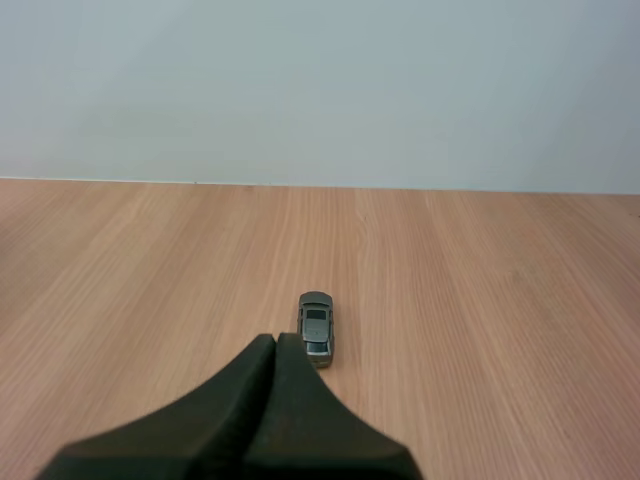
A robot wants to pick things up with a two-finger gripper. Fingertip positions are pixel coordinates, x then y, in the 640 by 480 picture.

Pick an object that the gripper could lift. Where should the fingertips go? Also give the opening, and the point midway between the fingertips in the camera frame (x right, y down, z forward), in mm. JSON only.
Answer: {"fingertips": [[282, 331], [346, 330]], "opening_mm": 47, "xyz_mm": [-6, 64, 287]}

